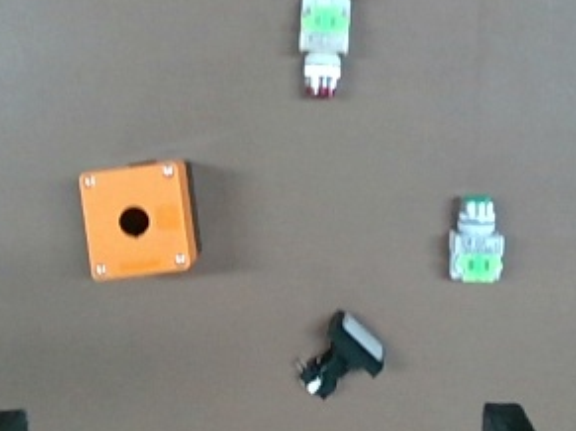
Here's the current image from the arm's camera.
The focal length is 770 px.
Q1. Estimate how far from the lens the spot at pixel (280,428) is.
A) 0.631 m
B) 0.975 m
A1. A)

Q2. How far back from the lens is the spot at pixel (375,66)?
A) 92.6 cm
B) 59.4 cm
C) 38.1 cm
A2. B)

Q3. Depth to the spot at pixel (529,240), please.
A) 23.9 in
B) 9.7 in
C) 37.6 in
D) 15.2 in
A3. A)

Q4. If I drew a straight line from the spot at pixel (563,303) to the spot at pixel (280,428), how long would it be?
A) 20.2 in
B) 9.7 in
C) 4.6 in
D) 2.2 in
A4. B)

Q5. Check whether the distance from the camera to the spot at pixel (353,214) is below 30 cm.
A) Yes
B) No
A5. B)

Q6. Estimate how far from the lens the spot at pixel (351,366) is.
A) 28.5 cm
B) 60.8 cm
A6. B)

